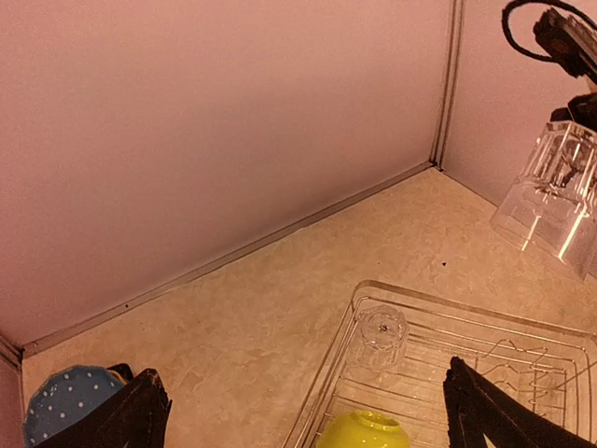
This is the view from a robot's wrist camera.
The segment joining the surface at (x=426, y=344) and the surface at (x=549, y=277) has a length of 13.4 in.
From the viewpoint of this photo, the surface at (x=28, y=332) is 18.9 in away.
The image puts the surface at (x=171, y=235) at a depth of 22.6 in.
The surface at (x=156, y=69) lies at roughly 16.1 in from the camera.
